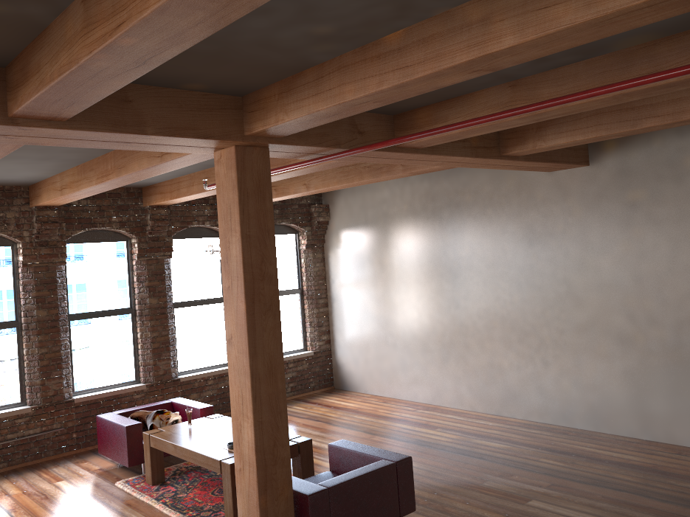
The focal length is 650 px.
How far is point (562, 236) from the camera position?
7.81m

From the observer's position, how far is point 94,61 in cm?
261

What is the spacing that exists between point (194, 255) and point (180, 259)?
24cm

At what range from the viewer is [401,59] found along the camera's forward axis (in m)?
3.29

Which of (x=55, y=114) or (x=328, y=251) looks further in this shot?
(x=328, y=251)

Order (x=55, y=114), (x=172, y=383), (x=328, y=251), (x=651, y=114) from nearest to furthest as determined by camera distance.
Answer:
1. (x=55, y=114)
2. (x=651, y=114)
3. (x=172, y=383)
4. (x=328, y=251)

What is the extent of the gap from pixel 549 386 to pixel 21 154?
21.0 ft

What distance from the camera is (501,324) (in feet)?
28.1

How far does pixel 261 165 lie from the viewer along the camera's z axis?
4645 millimetres

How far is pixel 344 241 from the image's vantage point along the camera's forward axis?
10.8 m

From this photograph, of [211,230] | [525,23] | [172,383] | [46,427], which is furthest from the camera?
[211,230]

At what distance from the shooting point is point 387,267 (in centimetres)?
1006

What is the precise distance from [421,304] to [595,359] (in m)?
2.71

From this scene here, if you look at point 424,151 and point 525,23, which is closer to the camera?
point 525,23

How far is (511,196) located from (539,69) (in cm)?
418

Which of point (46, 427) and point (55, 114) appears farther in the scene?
point (46, 427)

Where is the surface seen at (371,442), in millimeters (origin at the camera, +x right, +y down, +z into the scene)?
(317, 2199, 7881)

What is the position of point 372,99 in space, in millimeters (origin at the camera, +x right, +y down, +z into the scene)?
(153, -887, 3626)

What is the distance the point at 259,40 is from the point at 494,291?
6.04 m

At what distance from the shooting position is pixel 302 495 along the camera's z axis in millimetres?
4720

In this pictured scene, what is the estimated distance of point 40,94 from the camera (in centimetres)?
304

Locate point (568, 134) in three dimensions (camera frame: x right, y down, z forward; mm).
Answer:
(1994, -1106, 5786)

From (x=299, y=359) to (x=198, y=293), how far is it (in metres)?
2.08
